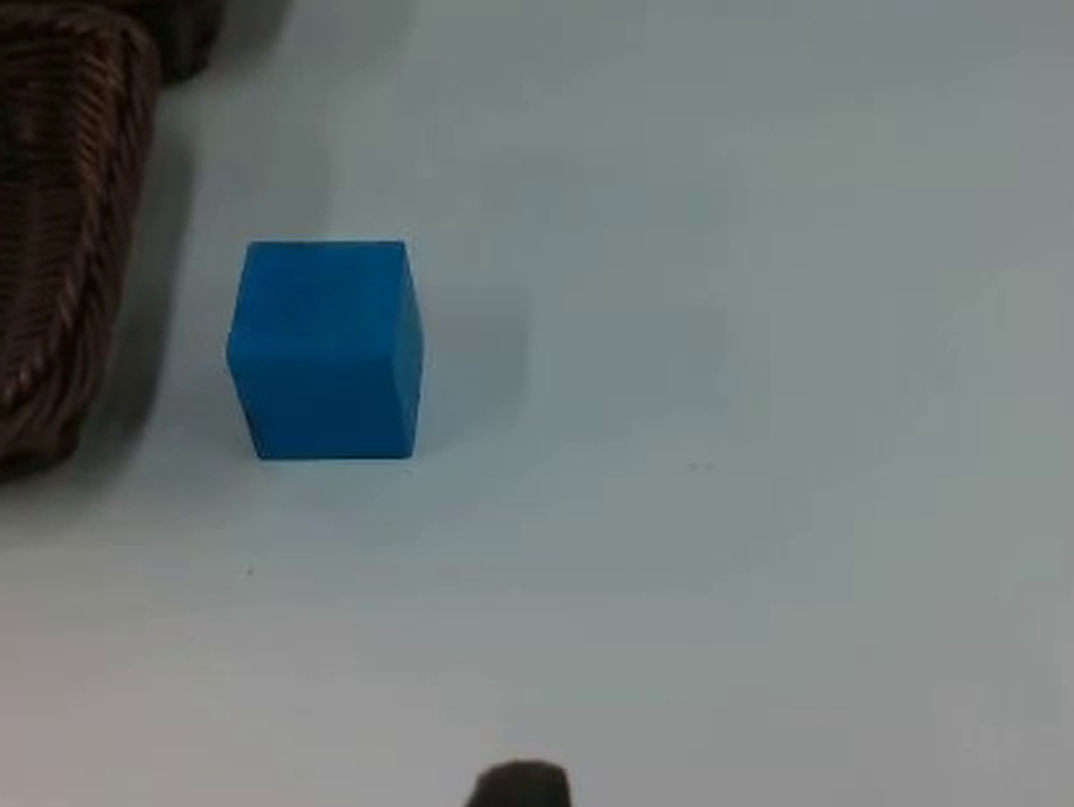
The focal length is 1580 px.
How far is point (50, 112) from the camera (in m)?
0.553
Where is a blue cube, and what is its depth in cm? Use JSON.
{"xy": [325, 330], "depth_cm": 46.7}
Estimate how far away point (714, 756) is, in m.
0.432
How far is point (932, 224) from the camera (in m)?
0.567
